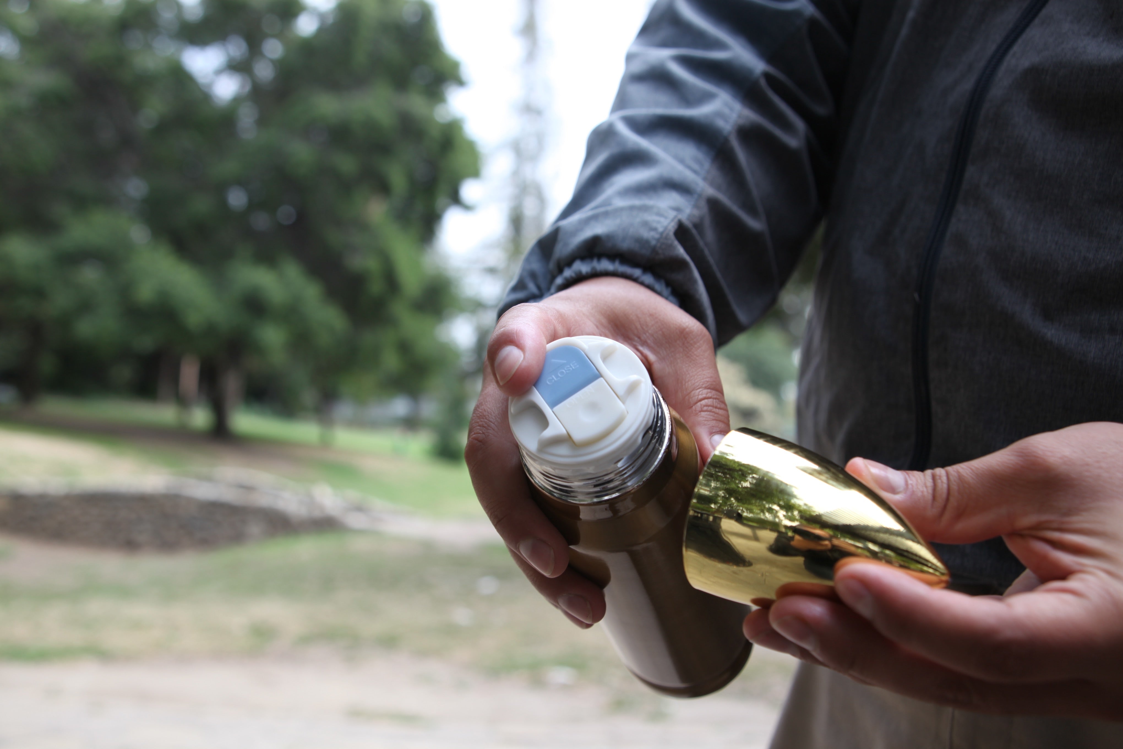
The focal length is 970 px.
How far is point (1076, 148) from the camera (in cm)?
39.4
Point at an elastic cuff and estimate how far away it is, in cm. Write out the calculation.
Position in the image: (611, 269)
Edges: (562, 271), (666, 282)
Apparent size = sqrt((666 - 562)^2 + (282 - 271)^2) = 105 px
Physical size ≈ 4.7 cm
Distance = focal length * physical size / apparent size = 970 * 4.7 / 105 = 43.4 cm
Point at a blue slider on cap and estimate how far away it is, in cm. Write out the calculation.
Position in the image: (578, 395)
Edges: (549, 350), (605, 435)
Apparent size = sqrt((605 - 549)^2 + (435 - 350)^2) = 102 px
Physical size ≈ 3.5 cm
Distance = focal length * physical size / apparent size = 970 * 3.5 / 102 = 33.3 cm
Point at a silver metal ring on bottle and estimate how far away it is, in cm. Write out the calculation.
Position in the image: (612, 477)
Edges: (544, 491), (670, 439)
Apparent size = sqrt((670 - 544)^2 + (491 - 439)^2) = 136 px
Physical size ≈ 4.9 cm
Distance = focal length * physical size / apparent size = 970 * 4.9 / 136 = 34.9 cm
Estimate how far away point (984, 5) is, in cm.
43.6
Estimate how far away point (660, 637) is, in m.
0.408
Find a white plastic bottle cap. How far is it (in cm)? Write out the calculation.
Position in the image: (584, 404)
Edges: (526, 450), (639, 359)
Apparent size = sqrt((639 - 526)^2 + (450 - 359)^2) = 145 px
Physical size ≈ 5.1 cm
Distance = focal length * physical size / apparent size = 970 * 5.1 / 145 = 34.1 cm
